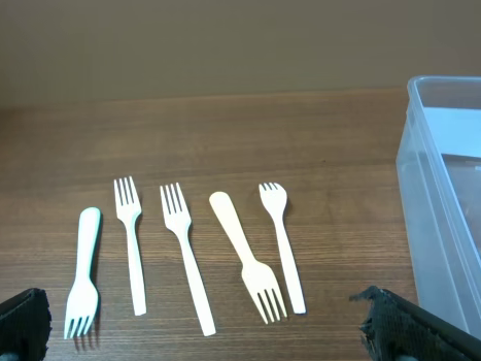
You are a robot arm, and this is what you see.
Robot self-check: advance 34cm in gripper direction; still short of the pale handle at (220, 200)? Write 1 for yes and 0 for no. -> 0
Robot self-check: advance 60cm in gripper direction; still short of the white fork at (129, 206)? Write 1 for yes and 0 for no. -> 0
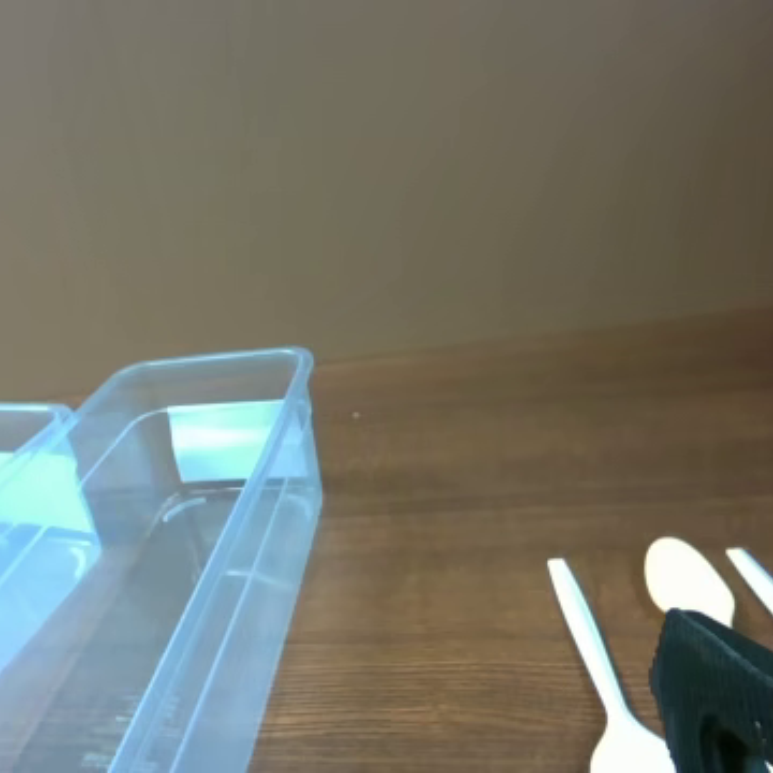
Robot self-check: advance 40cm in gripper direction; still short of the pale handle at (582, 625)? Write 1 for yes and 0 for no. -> 0
